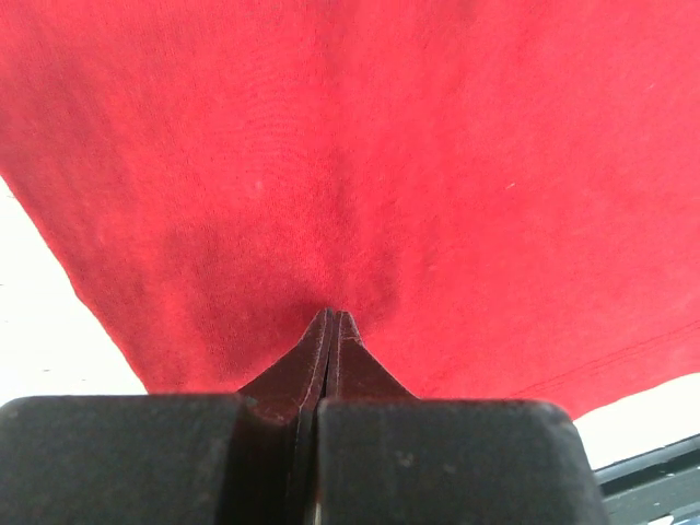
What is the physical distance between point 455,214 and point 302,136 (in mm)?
60

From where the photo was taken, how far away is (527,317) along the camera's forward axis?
17.8 centimetres

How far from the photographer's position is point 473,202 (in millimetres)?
150

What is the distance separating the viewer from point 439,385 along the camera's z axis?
18.3cm

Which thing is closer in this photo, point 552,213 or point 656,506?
point 552,213

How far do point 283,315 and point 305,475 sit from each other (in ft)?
0.320

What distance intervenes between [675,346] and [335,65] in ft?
0.679

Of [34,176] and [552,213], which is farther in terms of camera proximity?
[552,213]

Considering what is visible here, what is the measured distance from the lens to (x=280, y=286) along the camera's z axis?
0.145 m

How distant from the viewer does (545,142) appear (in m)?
0.145

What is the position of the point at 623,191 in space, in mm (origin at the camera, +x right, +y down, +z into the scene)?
(103, -29, 161)

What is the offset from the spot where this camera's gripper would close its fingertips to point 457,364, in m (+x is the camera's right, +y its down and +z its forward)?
(0.051, 0.022, 0.031)

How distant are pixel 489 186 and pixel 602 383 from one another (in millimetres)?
127

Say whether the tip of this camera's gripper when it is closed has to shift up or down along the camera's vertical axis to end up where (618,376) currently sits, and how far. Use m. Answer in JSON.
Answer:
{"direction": "down", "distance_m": 0.035}

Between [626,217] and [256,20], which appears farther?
[626,217]

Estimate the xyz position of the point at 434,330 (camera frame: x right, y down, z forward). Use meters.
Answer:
(0.032, 0.025, 0.170)

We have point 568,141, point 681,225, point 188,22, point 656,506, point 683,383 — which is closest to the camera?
point 188,22

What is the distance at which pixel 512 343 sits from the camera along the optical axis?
183 millimetres

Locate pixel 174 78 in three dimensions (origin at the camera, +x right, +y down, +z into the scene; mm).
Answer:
(-48, -51, 114)

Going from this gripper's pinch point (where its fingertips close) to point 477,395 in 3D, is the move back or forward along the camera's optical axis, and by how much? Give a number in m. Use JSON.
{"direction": "forward", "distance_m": 0.042}

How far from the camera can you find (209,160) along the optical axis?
0.410 feet

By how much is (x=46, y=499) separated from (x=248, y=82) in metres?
0.112

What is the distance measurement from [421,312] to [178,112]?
0.348 feet

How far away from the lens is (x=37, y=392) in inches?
5.89

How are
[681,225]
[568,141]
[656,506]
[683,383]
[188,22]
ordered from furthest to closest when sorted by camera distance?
[656,506] > [683,383] > [681,225] > [568,141] > [188,22]

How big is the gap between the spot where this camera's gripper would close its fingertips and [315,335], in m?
0.031

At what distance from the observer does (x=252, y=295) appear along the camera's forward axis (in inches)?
5.73
